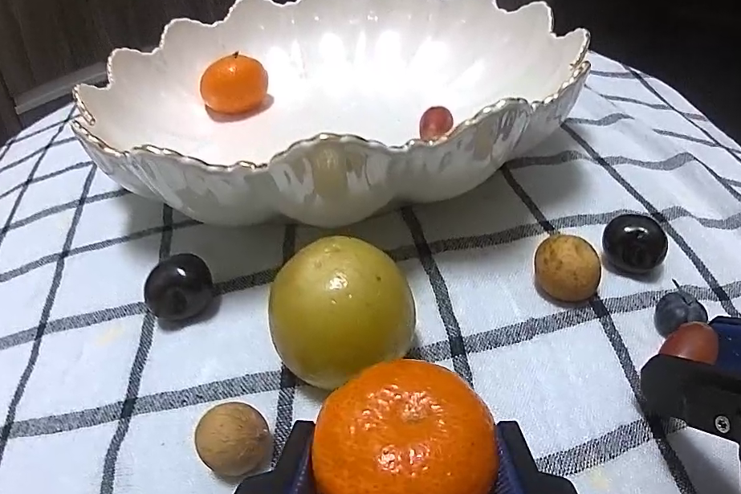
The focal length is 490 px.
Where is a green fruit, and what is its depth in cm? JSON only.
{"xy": [340, 310], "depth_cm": 13.9}
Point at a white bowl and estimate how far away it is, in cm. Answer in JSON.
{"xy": [218, 180], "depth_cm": 15.6}
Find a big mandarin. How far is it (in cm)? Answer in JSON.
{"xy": [405, 451], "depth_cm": 9.8}
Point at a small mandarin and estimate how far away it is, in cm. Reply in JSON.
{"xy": [234, 83], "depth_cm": 27.6}
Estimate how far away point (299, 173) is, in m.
0.152
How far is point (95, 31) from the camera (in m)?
0.582
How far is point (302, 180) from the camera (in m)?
0.155
